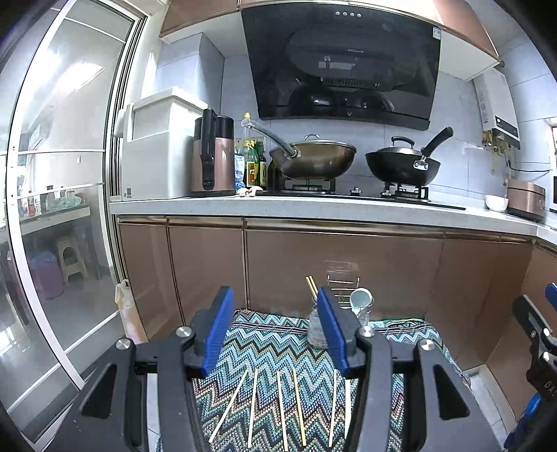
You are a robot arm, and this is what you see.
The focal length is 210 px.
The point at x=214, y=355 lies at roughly 0.076m from the camera.
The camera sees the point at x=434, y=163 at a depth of 0.568m.
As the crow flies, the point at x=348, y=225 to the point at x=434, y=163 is 0.445m.
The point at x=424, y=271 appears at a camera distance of 0.493m.
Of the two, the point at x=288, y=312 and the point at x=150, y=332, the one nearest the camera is the point at x=288, y=312.
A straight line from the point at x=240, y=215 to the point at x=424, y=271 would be 0.540m long.
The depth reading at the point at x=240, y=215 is 0.542m.
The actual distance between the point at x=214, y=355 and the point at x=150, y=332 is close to 0.953m.
